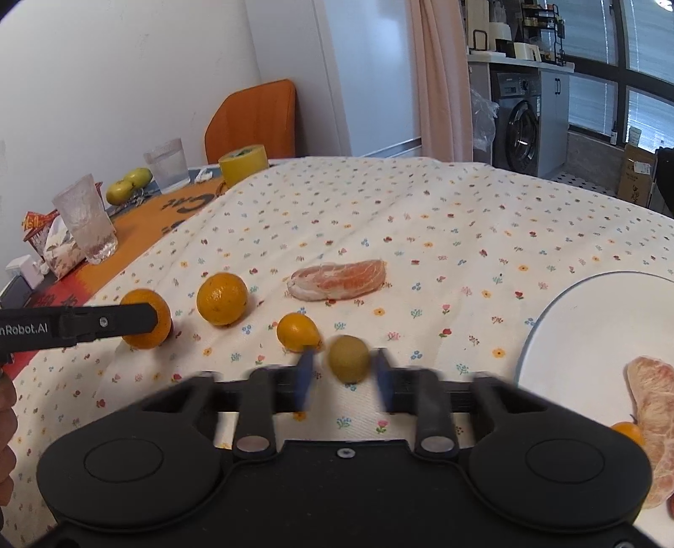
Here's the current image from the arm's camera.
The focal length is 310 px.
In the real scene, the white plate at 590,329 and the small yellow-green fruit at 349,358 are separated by 13.6 cm, point to point.
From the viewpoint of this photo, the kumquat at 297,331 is 18.6 cm away.
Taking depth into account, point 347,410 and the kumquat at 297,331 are 5.6 cm apart.
